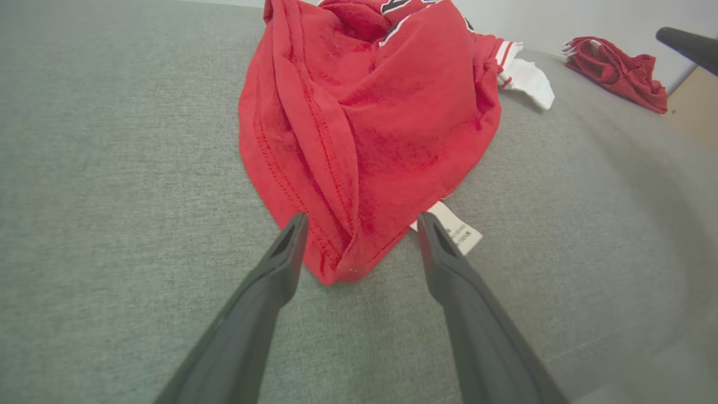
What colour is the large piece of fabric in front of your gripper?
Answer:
The large piece of fabric is red.
What's the depth of the garment @ (370,123) in this frame? (in m) Digits only.
Answer:
0.165
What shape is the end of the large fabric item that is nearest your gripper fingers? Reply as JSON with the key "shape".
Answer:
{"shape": "pointed"}
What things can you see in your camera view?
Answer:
I can see a large piece of cloth with a white tag, a smaller folded cloth at the upper right, a flat surface under them, and two dark gripper fingers.
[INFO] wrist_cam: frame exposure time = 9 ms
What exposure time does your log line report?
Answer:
9 ms
